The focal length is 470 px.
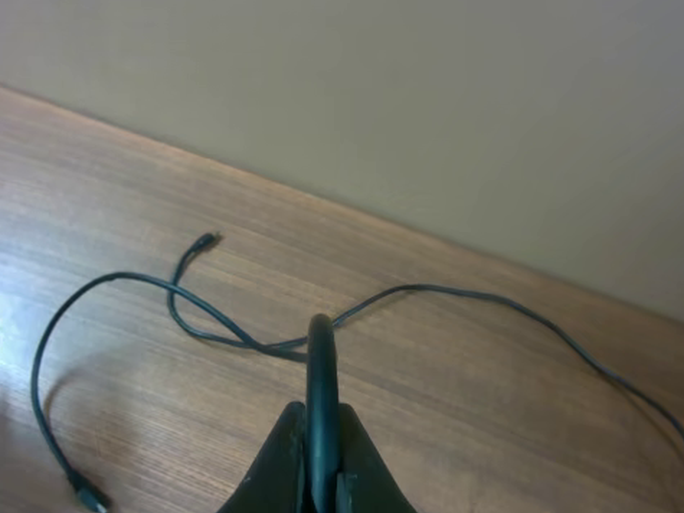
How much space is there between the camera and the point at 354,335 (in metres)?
0.519

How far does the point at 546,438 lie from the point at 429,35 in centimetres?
42.4

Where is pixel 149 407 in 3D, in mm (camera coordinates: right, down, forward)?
(-180, 140, 425)

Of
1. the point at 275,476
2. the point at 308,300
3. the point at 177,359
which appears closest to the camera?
the point at 275,476

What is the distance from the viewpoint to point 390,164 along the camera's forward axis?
572 mm

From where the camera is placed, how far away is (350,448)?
7.2 centimetres

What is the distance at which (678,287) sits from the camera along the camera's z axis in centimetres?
60.0

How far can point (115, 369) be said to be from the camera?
1.439ft

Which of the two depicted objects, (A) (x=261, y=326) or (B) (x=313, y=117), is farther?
(B) (x=313, y=117)

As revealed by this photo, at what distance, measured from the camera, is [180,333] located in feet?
1.561

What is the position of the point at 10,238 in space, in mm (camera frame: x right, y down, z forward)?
(-368, -20, 498)

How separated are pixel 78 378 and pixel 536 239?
54.2 centimetres

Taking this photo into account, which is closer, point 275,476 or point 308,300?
point 275,476

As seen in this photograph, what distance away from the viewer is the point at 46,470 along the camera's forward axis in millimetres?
377

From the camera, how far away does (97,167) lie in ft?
1.915

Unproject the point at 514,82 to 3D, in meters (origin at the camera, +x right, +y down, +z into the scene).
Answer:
(0.168, -0.169, 0.460)

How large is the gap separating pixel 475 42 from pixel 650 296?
41.5 centimetres

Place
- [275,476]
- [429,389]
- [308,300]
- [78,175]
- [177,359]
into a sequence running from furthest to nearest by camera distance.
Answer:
[78,175] > [308,300] > [429,389] > [177,359] > [275,476]

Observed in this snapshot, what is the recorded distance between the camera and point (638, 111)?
1.481 ft

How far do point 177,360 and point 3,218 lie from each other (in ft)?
0.894

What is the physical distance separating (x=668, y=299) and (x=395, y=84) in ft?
1.489

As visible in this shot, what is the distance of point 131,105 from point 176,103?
72 millimetres

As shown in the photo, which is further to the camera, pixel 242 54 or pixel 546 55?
pixel 242 54
